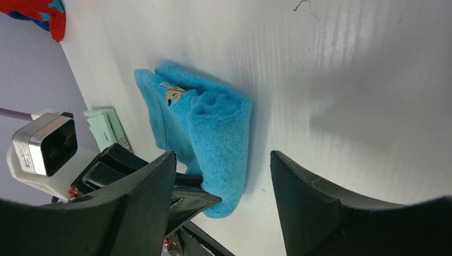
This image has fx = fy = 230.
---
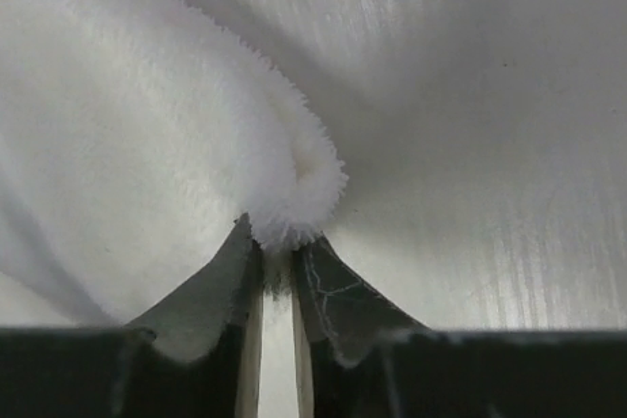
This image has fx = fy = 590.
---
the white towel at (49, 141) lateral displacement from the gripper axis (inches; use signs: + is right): -3
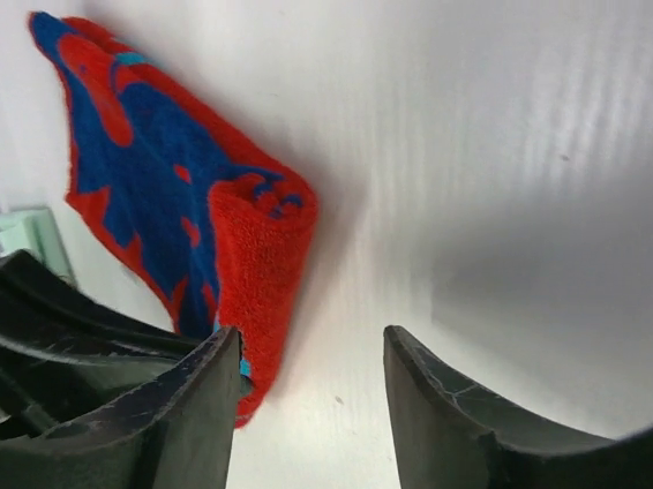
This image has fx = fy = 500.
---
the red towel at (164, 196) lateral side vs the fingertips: left
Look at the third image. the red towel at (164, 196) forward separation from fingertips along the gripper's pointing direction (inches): 4
